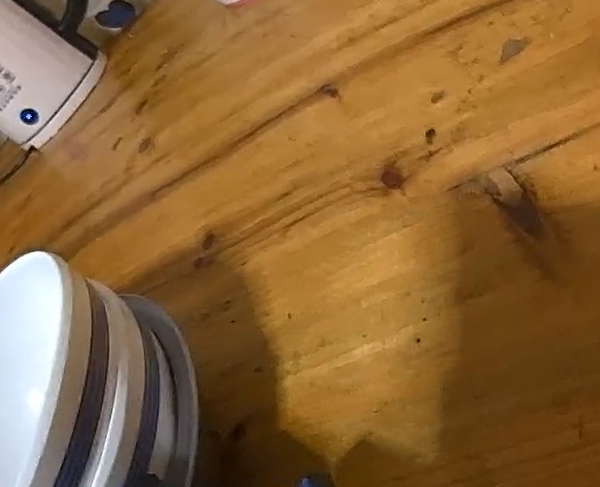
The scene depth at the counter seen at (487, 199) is 163 mm.
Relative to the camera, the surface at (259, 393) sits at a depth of 171 mm.
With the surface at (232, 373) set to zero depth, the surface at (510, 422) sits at -63 mm.
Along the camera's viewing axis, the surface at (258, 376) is 176 mm out.
